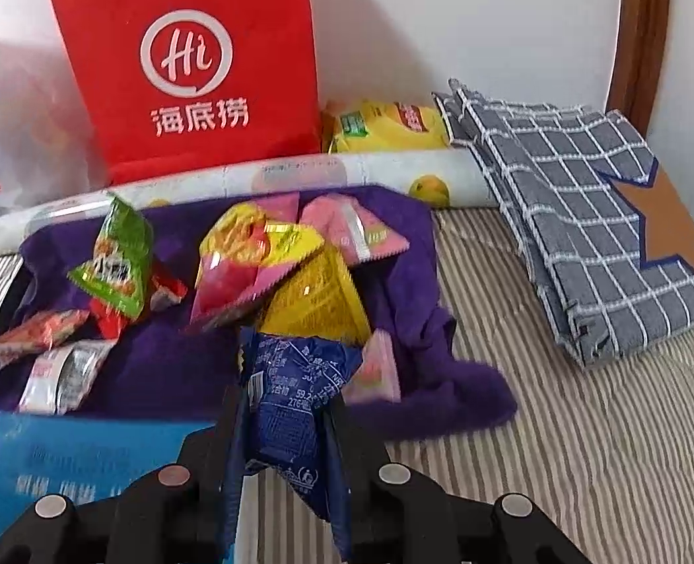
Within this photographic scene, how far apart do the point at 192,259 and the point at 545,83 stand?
1.683ft

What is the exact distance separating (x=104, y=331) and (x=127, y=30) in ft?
0.855

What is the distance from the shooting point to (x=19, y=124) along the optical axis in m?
0.282

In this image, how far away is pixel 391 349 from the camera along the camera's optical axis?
23.4 cm

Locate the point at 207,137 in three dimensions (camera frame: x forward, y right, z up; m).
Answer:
(0.357, -0.130, 0.141)

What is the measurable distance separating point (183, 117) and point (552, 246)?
13.33 inches

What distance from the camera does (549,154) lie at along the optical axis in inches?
14.87

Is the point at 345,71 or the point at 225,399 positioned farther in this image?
the point at 345,71

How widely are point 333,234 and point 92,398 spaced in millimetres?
200

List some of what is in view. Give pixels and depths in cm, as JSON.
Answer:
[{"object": "dark blue snack packet", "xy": [294, 403], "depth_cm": 10.1}, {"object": "green packet", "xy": [119, 257], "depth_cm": 25.0}, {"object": "folded blue checked cloth", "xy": [584, 218], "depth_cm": 33.0}, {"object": "bright blue pack", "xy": [70, 469], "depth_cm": 14.4}, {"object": "striped bed", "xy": [584, 496], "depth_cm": 19.8}, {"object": "purple cloth", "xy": [446, 384], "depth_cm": 21.4}]

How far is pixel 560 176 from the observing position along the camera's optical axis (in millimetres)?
362

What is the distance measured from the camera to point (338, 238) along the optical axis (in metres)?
0.274

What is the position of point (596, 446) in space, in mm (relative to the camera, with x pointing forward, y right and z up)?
(221, 174, -106)

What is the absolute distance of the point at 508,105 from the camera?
41.2 centimetres

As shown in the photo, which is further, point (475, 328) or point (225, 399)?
point (475, 328)

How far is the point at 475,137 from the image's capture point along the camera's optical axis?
38.1 centimetres

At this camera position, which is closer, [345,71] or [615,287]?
[615,287]

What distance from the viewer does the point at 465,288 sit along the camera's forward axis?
31.9 cm
